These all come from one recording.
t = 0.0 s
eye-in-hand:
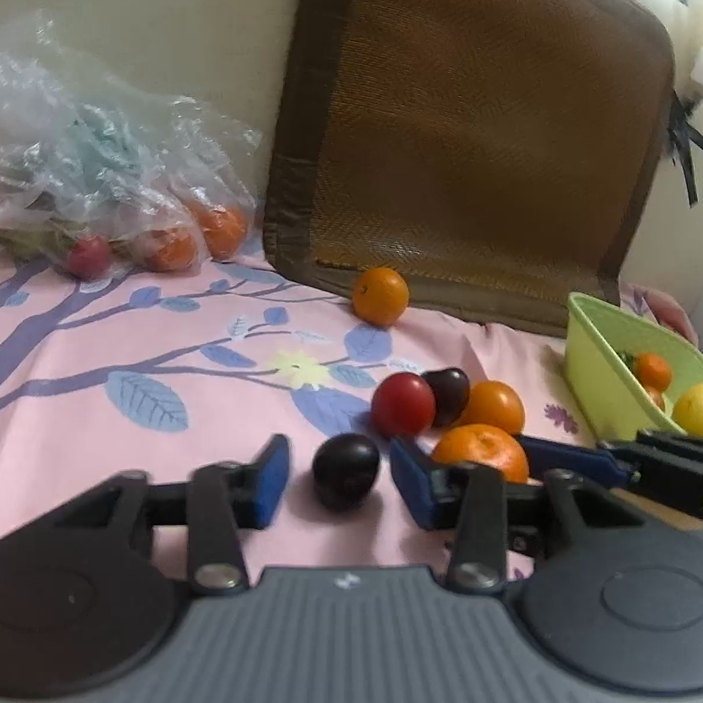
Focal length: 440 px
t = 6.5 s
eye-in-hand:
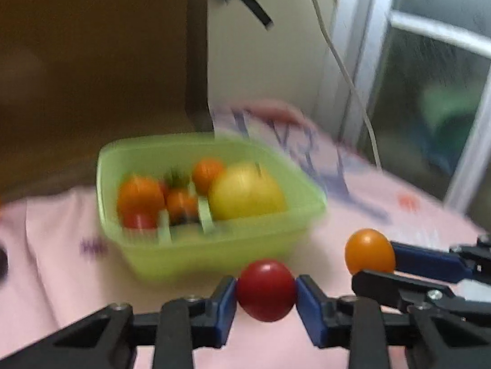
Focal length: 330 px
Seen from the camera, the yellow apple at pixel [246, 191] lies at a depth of 25 centimeters.
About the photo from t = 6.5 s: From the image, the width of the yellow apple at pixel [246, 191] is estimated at 6 centimeters.
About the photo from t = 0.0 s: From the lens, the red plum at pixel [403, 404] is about 18 centimeters away.
